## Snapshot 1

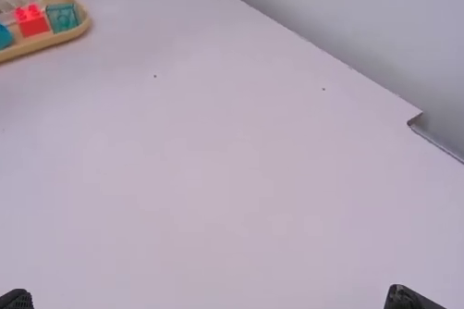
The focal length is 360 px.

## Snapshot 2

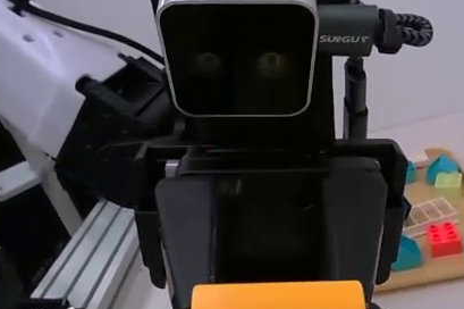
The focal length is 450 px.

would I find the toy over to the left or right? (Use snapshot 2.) right
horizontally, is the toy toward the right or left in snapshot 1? left
